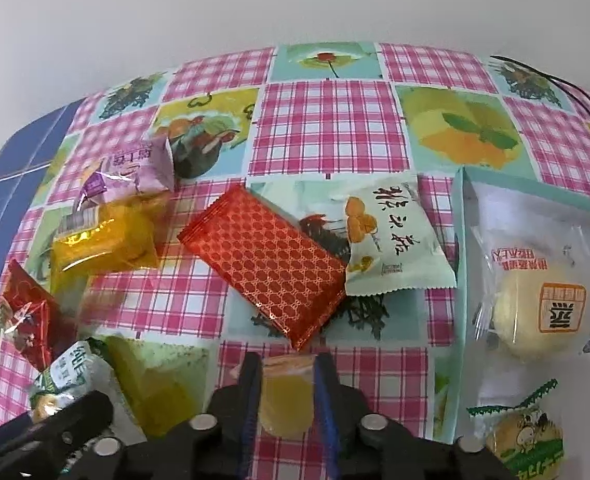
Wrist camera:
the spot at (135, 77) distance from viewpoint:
0.367 meters.
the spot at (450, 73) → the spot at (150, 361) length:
0.376 meters.
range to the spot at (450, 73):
0.279 meters.
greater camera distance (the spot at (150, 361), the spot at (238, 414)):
The spot at (150, 361).
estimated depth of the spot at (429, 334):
0.166 meters.
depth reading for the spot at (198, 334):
0.185 meters.
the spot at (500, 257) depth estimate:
0.135 meters.
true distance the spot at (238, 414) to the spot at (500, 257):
0.137 meters.
